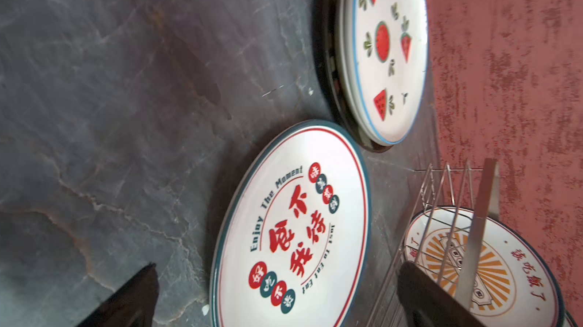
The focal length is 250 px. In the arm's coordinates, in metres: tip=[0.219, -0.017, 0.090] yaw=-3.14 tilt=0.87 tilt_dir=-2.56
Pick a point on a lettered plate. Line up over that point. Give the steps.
Lettered plate: pixel (518, 299)
Where the gripper would land: (182, 222)
Gap right in the image: about 0.371 m
Gap up in the image: about -0.154 m
Image right, in the arm's axes = (cos(yaw), sin(yaw)) = (cos(-3.14), sin(-3.14)) = (-1.000, -0.002)
Image up, in the arm's axes = (-sin(yaw), cos(yaw)) = (0.002, -1.000)
Move = gap right * image right + gap up * image up = 0.371 * (-1.000, -0.002) + (-0.154) * (0.002, -1.000) = (-0.371, 0.153) m
Target = tip + move = (0.219, -0.017) + (-0.371, 0.153) = (-0.152, 0.136) m
Distance to move = sqrt((-0.371)^2 + 0.153^2) = 0.401 m
Lined up already (within 0.02 m)? 0.401 >= 0.02, so no
